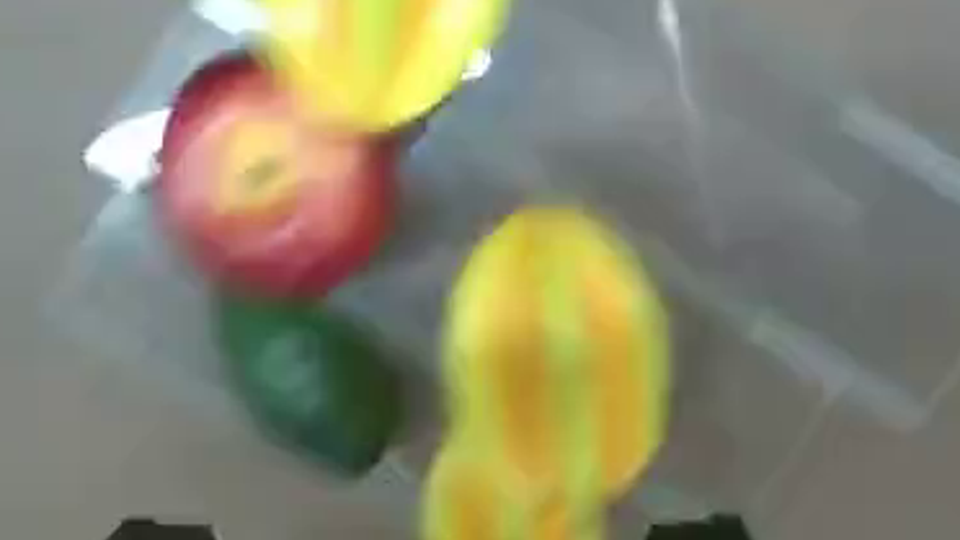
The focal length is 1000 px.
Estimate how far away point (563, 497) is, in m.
0.328
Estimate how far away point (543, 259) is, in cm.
31.8
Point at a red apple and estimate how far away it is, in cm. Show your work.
Pixel: (277, 202)
Endpoints: (168, 128), (371, 252)
Size in the image = sqrt((371 - 168)**2 + (252 - 128)**2) = 238 px
Real size ~ 7.1 cm
Depth = focal length * real size / size in the image = 1000 * 7.1 / 238 = 29.8 cm
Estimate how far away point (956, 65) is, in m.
0.467
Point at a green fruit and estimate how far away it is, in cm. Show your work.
Pixel: (313, 375)
Endpoints: (217, 334), (399, 425)
Size in the image = sqrt((399 - 217)**2 + (425 - 334)**2) = 203 px
Real size ~ 8.0 cm
Depth = focal length * real size / size in the image = 1000 * 8.0 / 203 = 39.4 cm
